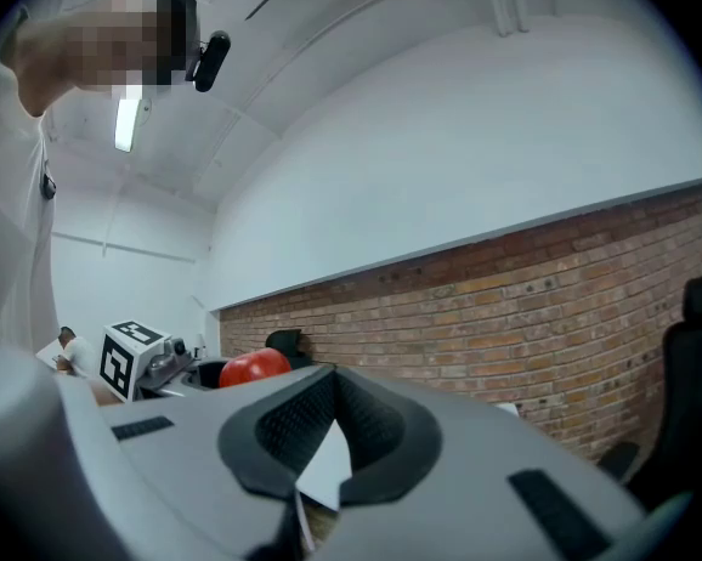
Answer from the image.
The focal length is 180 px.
Find the distance between the apple at column 253, row 366 and the camera. Give it in cm. Roughly is fine. -> around 16 centimeters
Depth estimate for the surface at column 504, row 345, please. Give it in cm. Roughly is fine. -> around 58 centimeters
What's the depth to the surface at column 485, row 260 in cm? Roughly is fine. -> around 67 centimeters
how far is it the surface at column 493, row 329 to the surface at column 284, row 164
Give it in cm. Roughly is fine. -> around 177 centimeters
